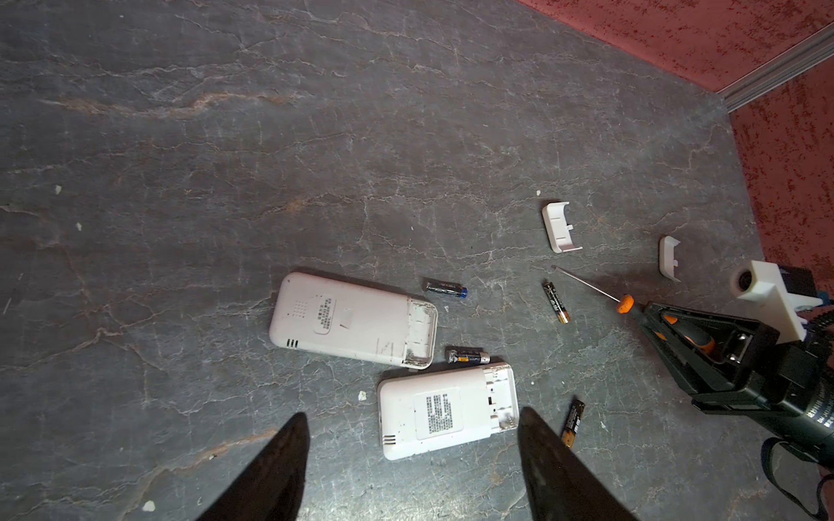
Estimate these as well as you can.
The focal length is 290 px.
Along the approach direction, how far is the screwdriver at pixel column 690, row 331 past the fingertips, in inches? About 6.3 in along the axis.
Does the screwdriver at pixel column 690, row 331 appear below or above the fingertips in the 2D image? The screwdriver at pixel column 690, row 331 appears above the fingertips in the 2D image.
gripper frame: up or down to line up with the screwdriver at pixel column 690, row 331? You'd move down.
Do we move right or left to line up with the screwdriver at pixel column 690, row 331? I'm going with right.
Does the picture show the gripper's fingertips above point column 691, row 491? Yes.
